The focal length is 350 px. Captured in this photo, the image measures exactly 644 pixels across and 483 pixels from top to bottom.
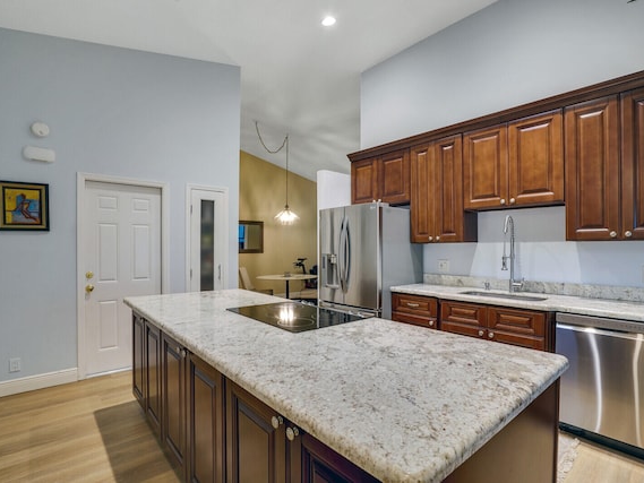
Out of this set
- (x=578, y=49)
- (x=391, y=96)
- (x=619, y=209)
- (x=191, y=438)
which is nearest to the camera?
(x=191, y=438)

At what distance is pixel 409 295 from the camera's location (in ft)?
10.6

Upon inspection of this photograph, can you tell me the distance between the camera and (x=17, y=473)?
84.4 inches

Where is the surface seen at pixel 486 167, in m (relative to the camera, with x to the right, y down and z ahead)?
(1.42, -0.63, 2.96)

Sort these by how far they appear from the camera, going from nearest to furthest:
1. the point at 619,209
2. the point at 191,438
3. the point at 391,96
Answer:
the point at 191,438, the point at 619,209, the point at 391,96

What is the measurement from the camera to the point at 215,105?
433cm

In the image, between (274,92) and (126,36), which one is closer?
(126,36)

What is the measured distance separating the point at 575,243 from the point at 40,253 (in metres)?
4.65

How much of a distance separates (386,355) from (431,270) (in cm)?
257

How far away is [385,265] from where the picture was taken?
333cm

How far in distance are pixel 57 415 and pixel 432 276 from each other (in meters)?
3.49

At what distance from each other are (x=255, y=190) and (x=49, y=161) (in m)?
5.10

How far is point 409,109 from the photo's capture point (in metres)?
3.99

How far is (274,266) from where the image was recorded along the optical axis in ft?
28.5

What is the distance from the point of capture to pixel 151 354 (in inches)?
91.6

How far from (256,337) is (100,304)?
2937 mm

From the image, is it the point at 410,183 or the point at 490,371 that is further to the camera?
the point at 410,183

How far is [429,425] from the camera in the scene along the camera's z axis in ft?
2.58

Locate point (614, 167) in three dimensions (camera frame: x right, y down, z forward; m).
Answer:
(1.97, -0.50, 2.27)

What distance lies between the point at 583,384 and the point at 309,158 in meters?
6.71

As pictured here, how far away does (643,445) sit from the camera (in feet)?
6.48

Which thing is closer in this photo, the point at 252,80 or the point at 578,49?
the point at 578,49

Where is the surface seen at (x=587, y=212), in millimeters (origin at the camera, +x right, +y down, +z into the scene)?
(1873, -207, 2387)
